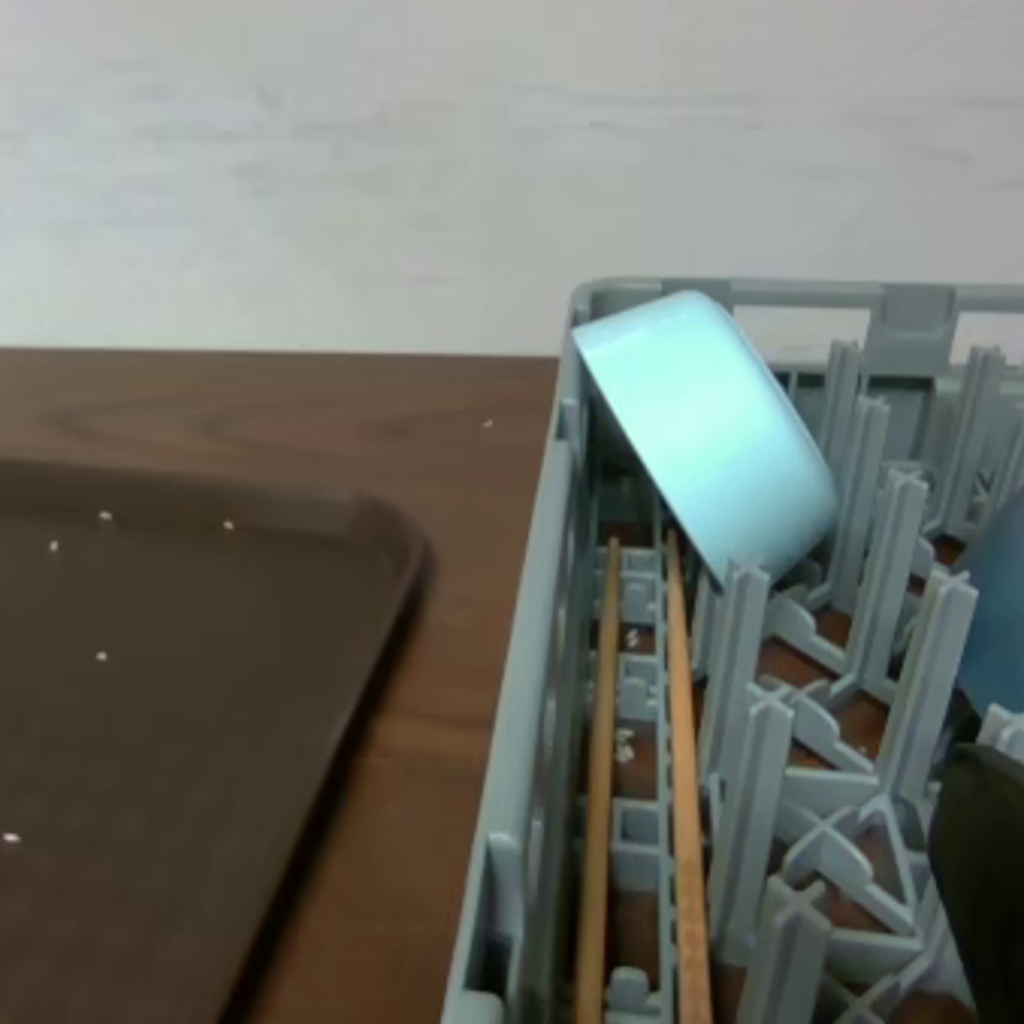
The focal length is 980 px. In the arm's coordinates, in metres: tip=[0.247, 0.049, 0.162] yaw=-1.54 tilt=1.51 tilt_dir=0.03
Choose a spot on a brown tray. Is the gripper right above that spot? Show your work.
Brown tray: pixel (152, 753)
Spot straight below the gripper: below the image
Gap right in the image ~ -0.109 m
Gap up in the image ~ 0.183 m
Image right, in the arm's axes = (cos(yaw), sin(yaw)) = (cos(-1.54), sin(-1.54)) = (0.031, -1.000)
Image up, in the arm's axes = (-sin(yaw), cos(yaw)) = (1.000, 0.031)
Move = gap right * image right + gap up * image up = -0.109 * (0.031, -1.000) + 0.183 * (1.000, 0.031) = (0.180, 0.115) m
Target = tip + move = (0.247, 0.049) + (0.180, 0.115) = (0.427, 0.164) m
Length of the move = sqrt(0.180**2 + 0.115**2) = 0.214 m
Lined up (within 0.02 m)? 0.214 >= 0.02, so no
